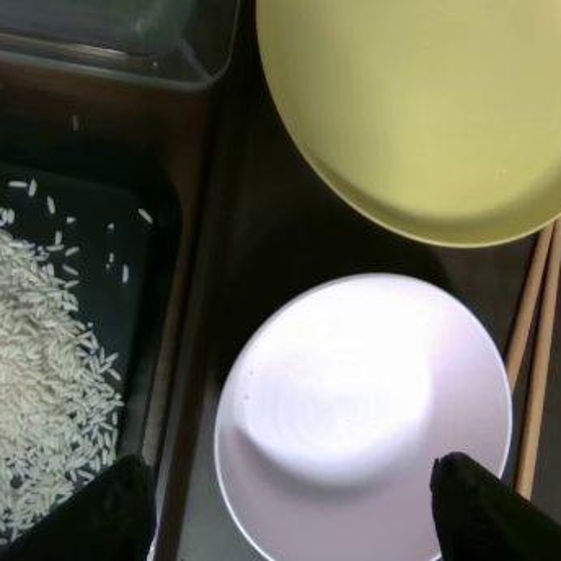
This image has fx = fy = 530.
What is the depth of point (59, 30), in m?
0.204
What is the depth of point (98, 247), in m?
0.215
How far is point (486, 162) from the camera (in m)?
0.254
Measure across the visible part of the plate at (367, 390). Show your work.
Real size ≈ 12.2 cm
Edges: (266, 556), (453, 299)
Size in pixels = √((453 - 266)² + (556 - 299)²) = 318 px
